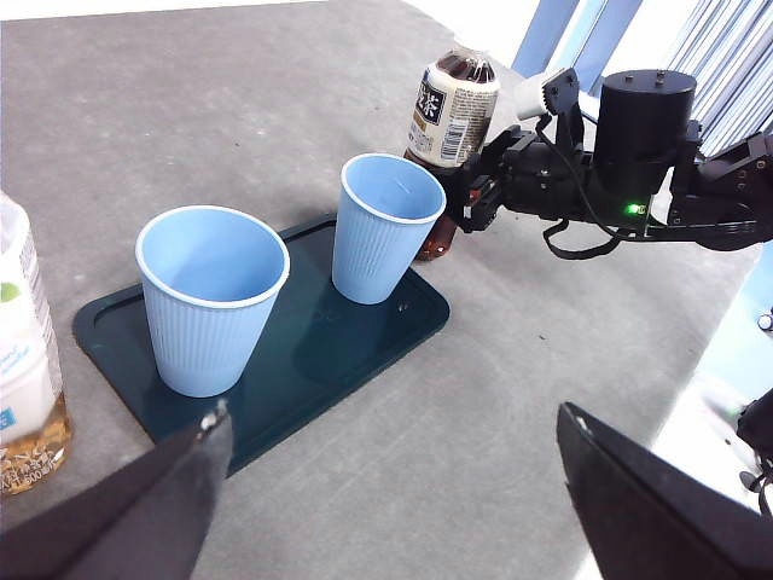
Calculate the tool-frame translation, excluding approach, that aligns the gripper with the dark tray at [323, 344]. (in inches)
Left 2.4 in / down 5.0 in
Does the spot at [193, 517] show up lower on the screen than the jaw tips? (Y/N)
Y
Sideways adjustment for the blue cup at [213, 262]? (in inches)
Left 4.9 in
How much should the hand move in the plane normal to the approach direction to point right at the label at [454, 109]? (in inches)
Right 1.9 in / up 2.1 in
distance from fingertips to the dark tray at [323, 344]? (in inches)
12.9 in
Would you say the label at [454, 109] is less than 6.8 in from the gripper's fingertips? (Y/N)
N
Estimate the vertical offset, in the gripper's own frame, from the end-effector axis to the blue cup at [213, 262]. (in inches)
Down 1.6 in
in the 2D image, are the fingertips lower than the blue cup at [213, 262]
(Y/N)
Y
